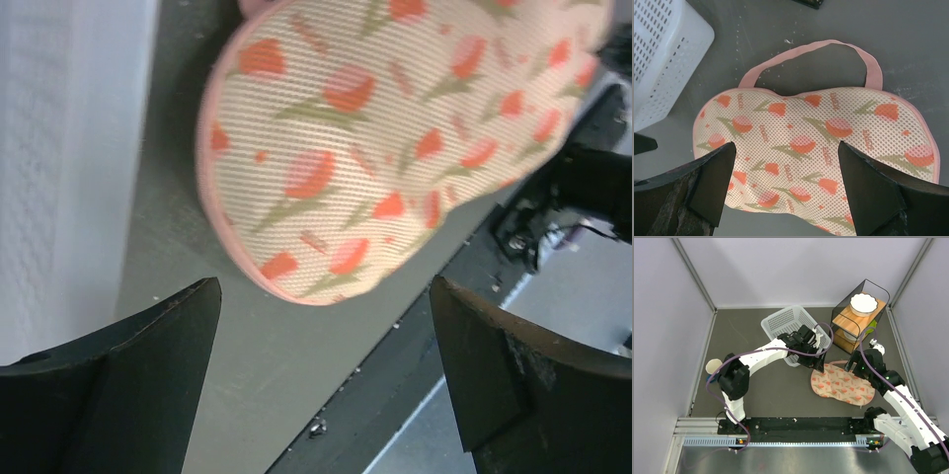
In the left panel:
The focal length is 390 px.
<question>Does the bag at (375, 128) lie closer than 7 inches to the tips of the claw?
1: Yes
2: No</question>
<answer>1: Yes</answer>
